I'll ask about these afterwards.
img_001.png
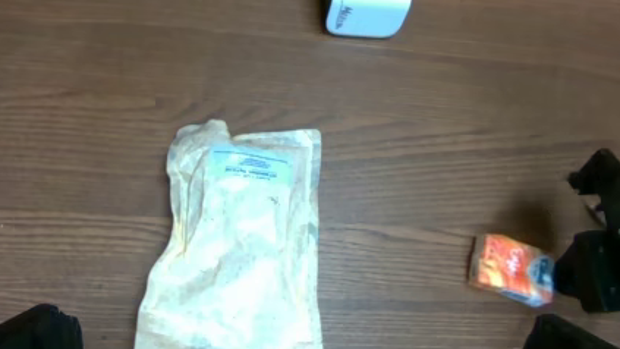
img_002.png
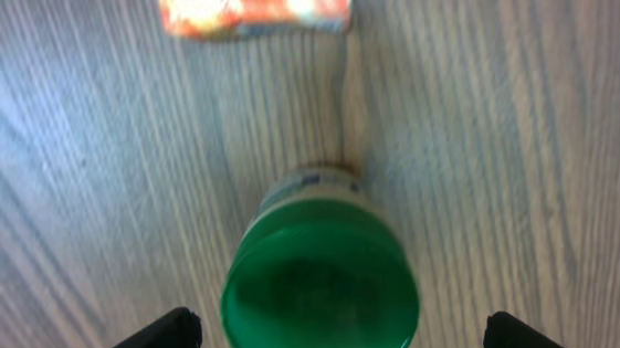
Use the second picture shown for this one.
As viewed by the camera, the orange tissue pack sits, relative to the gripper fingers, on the left.
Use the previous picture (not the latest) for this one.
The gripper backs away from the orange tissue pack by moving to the left.
